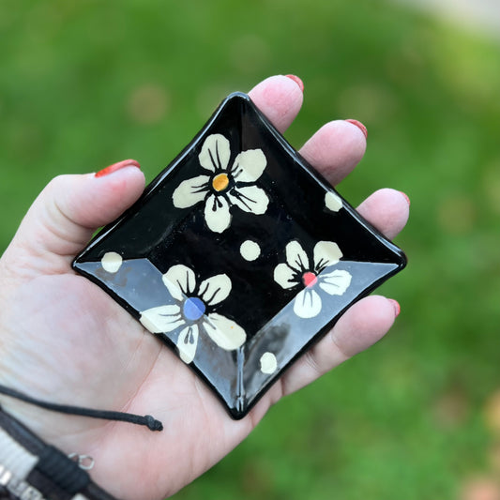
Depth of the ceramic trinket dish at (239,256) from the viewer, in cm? The ceramic trinket dish at (239,256) sits about 28.1 cm away.
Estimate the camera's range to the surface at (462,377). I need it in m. Around 0.354 m.
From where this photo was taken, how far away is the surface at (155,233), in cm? 27.5 cm from the camera.
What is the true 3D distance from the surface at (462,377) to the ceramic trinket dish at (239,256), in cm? Approximately 12.5 cm.
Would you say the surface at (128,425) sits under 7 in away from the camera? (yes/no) no
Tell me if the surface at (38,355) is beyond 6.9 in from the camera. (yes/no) yes
